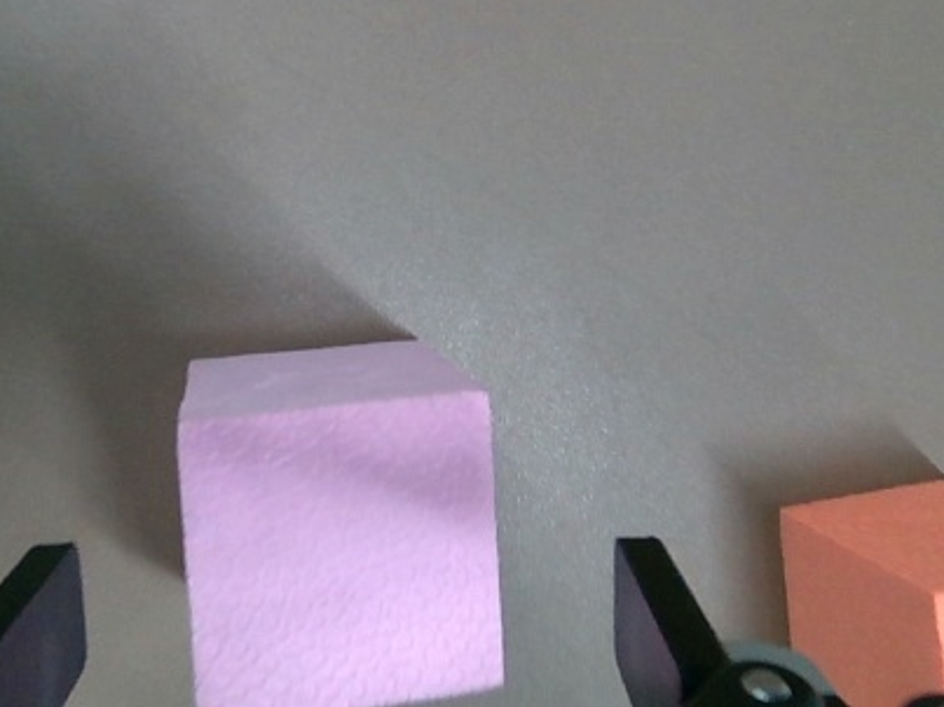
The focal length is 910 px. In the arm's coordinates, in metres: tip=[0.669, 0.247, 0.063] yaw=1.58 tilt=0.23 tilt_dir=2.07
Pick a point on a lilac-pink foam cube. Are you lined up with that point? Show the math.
Lilac-pink foam cube: pixel (336, 464)
Spot straight below the gripper: (348, 546)
Error right in the image ≈ -0.002 m
Error up in the image ≈ 0.016 m
Image right, in the arm's axes = (cos(yaw), sin(yaw)) = (cos(1.58), sin(1.58)) = (-0.009, 1.000)
Image up, in the arm's axes = (-sin(yaw), cos(yaw)) = (-1.000, -0.009)
Move = error right × image right + error up × image up = -0.002 × (-0.009, 1.000) + 0.016 × (-1.000, -0.009) = (-0.016, -0.002) m
Target = tip + move = (0.669, 0.247) + (-0.016, -0.002) = (0.653, 0.245) m
Length of the move = √((-0.016)² + (-0.002)²) = 0.016 m
Lined up (within 0.02 m)? 0.016 < 0.02, so yes
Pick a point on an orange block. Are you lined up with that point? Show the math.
Orange block: pixel (924, 588)
Spot straight below the gripper: (348, 546)
Error right in the image ≈ 0.137 m
Error up in the image ≈ -0.027 m
Image right, in the arm's axes = (cos(yaw), sin(yaw)) = (cos(1.58), sin(1.58)) = (-0.009, 1.000)
Image up, in the arm's axes = (-sin(yaw), cos(yaw)) = (-1.000, -0.009)
Move = error right × image right + error up × image up = 0.137 × (-0.009, 1.000) + (-0.027) × (-1.000, -0.009) = (0.026, 0.137) m
Target = tip + move = (0.669, 0.247) + (0.026, 0.137) = (0.695, 0.384) m
Length of the move = √(0.026² + 0.137²) = 0.139 m
Lined up (within 0.02 m)? 0.139 ≥ 0.02, so no
